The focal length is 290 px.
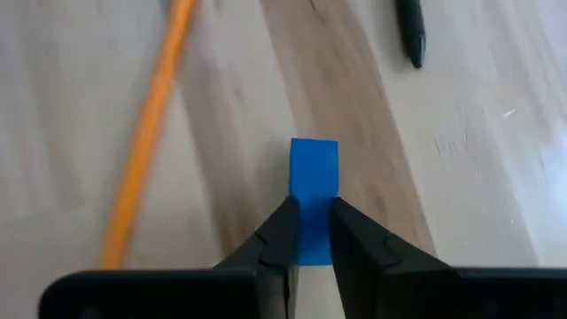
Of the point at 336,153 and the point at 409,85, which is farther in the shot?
the point at 409,85

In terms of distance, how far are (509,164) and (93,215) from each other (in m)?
0.184

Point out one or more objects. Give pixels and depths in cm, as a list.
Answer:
- dark pen [409,35]: 13.2 cm
- orange pencil [145,133]: 12.0 cm

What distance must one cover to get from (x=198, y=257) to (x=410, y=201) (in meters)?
0.094

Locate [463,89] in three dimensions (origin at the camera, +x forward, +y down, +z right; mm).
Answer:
(136, -33, 83)

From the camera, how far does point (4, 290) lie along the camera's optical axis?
11.1 centimetres

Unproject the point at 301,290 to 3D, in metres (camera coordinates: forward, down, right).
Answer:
(0.119, 0.054, 0.005)

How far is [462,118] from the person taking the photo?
13.4 centimetres

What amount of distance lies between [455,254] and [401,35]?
10.4cm

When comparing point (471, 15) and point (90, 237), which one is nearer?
point (90, 237)

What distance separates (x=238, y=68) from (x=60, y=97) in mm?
76

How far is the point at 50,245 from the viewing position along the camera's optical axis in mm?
114

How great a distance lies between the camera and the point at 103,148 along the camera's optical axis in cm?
12.0

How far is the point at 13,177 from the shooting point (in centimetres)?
11.6

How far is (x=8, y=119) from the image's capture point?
119 mm

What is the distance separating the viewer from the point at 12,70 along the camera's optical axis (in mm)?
121

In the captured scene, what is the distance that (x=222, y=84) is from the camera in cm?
12.7
